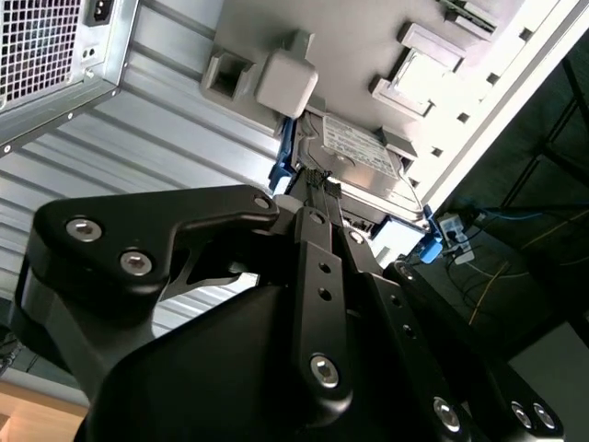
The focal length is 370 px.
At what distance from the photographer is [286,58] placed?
191 millimetres

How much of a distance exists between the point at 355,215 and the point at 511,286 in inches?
59.81

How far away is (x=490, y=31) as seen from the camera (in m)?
0.276

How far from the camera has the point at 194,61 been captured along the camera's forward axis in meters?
0.328

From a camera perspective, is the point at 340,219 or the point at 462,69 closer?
the point at 340,219

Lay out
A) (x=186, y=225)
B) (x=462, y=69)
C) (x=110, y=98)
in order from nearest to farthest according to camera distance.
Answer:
(x=186, y=225), (x=462, y=69), (x=110, y=98)

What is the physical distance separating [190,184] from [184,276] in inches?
12.48

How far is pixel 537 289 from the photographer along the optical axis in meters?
1.459

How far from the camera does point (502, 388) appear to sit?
0.278 feet

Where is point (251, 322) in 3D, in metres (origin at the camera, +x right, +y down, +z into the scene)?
(-0.009, 0.022, 0.077)

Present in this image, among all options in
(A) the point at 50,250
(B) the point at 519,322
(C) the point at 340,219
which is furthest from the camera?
(B) the point at 519,322

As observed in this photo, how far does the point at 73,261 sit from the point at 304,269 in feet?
0.162

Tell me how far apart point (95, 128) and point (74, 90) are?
8.7cm

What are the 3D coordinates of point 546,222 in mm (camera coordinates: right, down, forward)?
(906, 11, 1290)

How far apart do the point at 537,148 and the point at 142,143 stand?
1.239 m

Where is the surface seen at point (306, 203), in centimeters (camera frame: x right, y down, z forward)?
(0.5, -0.6, 14.4)

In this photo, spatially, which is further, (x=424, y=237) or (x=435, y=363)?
(x=424, y=237)

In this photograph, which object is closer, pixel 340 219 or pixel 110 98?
pixel 340 219

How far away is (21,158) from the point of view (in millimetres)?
389

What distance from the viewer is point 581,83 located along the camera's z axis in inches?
41.69

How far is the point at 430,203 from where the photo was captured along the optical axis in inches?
15.48

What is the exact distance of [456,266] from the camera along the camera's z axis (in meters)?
1.431

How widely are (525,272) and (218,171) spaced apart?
4.747 ft
